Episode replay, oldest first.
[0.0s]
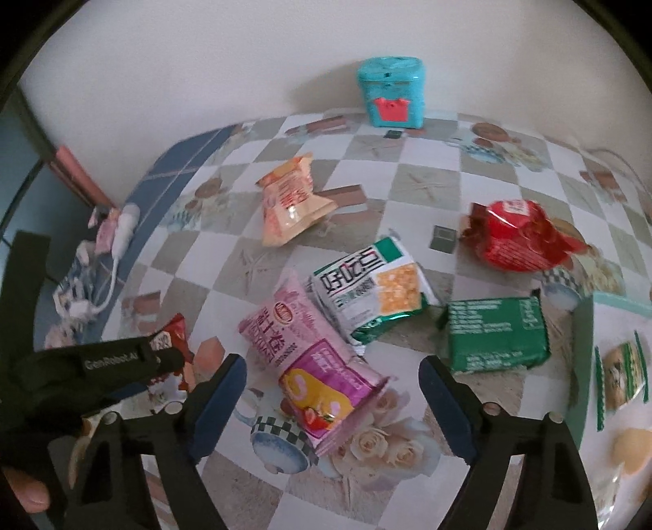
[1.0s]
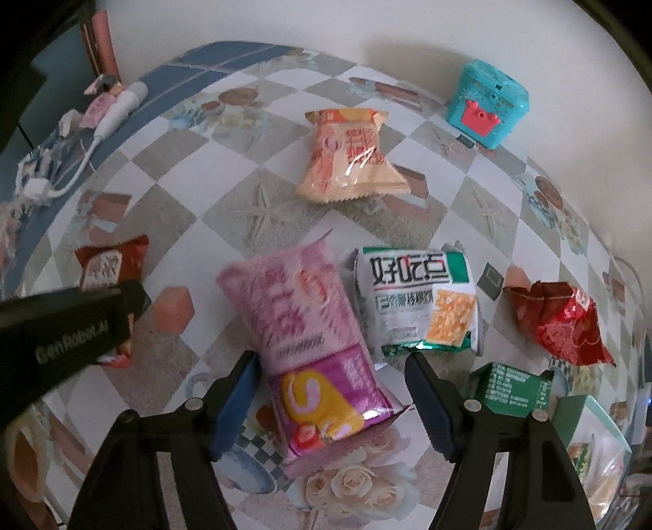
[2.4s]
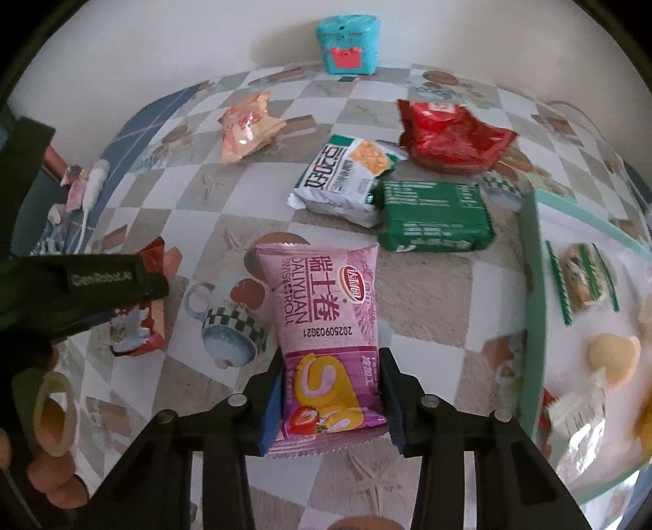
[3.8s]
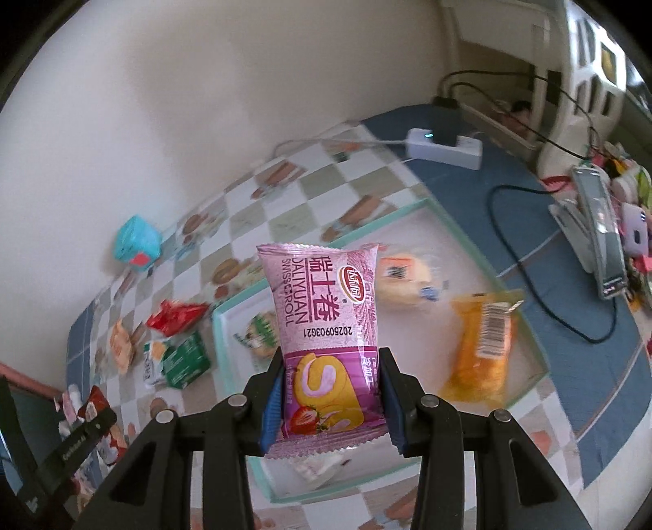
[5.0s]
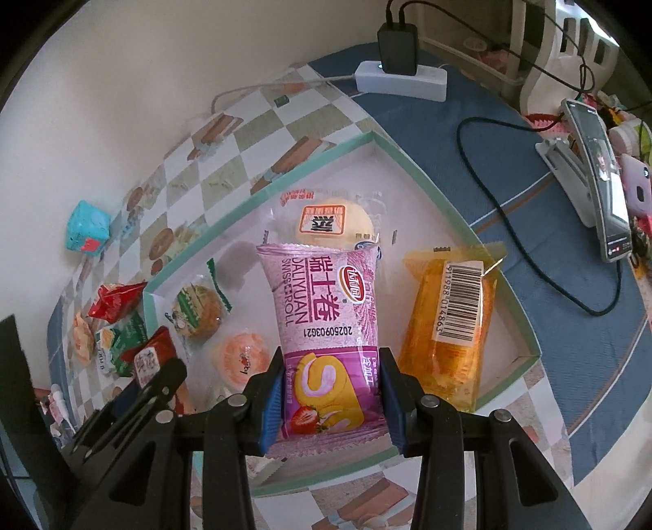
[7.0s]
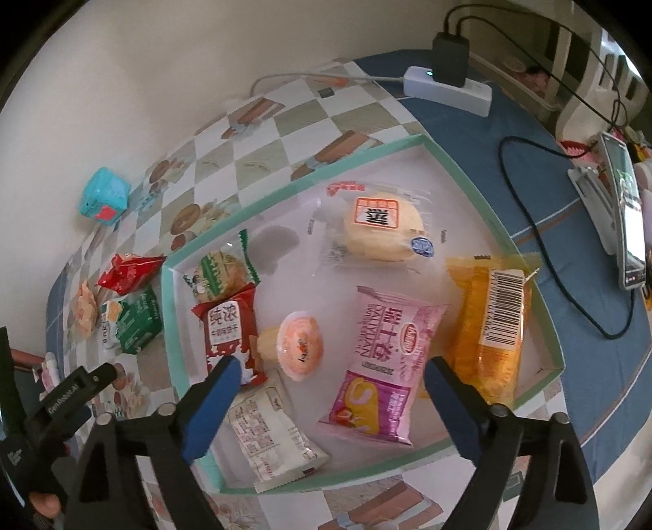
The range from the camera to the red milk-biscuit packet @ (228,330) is 183 millimetres.
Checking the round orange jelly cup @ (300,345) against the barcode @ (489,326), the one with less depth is the barcode.
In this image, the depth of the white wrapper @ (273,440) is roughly 157 millimetres.
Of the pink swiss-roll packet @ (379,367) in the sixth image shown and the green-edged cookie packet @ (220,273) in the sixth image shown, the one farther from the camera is the green-edged cookie packet.
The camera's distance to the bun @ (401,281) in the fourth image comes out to 216 millimetres.
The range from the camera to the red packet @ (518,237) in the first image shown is 119 millimetres.
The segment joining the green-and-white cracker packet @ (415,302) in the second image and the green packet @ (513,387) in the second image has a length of 80 millimetres.
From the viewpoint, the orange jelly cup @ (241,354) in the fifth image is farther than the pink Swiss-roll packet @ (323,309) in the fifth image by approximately 78 millimetres.
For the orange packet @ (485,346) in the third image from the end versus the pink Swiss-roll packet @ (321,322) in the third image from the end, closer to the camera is the pink Swiss-roll packet.
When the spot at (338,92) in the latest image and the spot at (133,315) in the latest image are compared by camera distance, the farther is the spot at (338,92) in the latest image.
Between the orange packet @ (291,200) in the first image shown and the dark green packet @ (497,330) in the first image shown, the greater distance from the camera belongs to the orange packet.
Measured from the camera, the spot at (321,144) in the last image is 248 millimetres away.
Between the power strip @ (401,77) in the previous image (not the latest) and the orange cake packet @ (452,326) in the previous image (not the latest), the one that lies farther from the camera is the power strip.
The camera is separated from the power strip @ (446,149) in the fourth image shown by 298 millimetres.
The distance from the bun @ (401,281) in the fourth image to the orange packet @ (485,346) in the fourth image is 92 millimetres.
